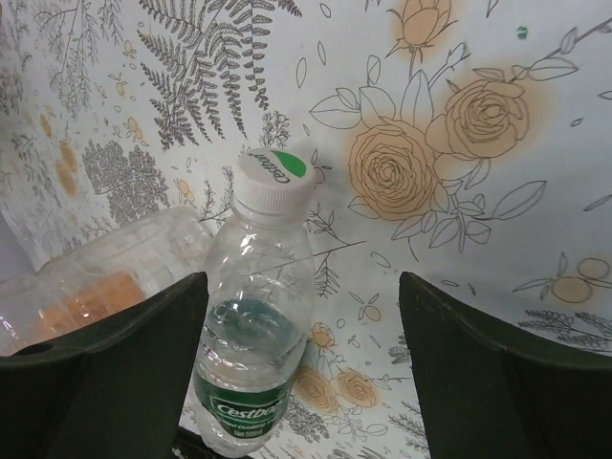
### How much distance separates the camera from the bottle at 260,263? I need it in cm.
About 17.2 centimetres.

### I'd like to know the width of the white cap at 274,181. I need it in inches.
1.2 inches or so.

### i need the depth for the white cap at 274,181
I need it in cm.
I'd say 14.4 centimetres.

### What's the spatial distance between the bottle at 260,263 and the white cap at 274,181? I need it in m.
That's roughly 0.044 metres.

